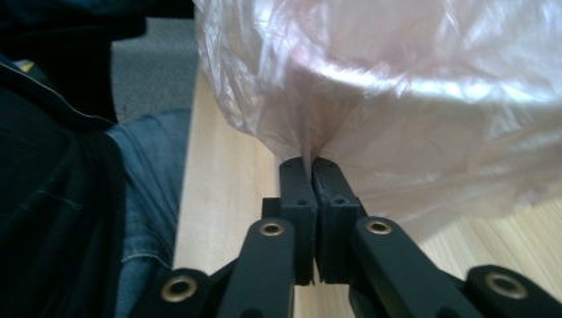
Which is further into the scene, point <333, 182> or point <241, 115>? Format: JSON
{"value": "point <241, 115>"}
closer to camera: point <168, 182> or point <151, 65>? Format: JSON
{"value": "point <168, 182>"}
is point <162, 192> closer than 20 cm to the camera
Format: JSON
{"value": false}
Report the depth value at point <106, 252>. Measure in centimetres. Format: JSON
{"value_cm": 22}
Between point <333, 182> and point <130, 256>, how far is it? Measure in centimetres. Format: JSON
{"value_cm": 21}
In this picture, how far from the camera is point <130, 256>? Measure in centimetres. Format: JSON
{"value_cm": 23}
